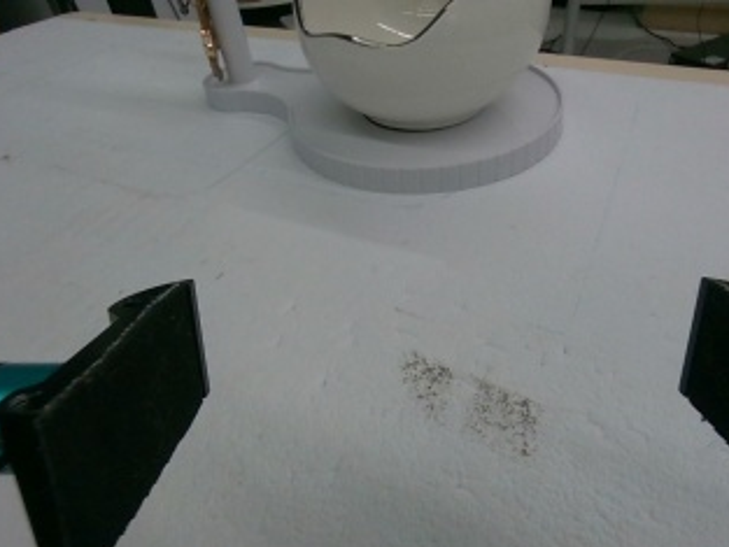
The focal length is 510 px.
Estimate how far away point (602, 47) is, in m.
2.062
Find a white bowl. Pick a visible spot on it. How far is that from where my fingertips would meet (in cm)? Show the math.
Where the fingertips would meet: pixel (428, 307), depth ≈ 11.2 cm
White bowl: pixel (418, 61), depth ≈ 23.2 cm
Ahead = object depth − fingertip depth = 23.2 − 11.2 = 12.0 cm
Right of the fingertips ≈ 0.5 cm
Down from the fingertips ≈ -10.6 cm
Straight-line distance = √(ahead² + right² + down²) = √(12.0² + 0.5² + (-10.6)²) = 16.0 cm
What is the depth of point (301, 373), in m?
0.185
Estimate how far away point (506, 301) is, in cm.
20.3
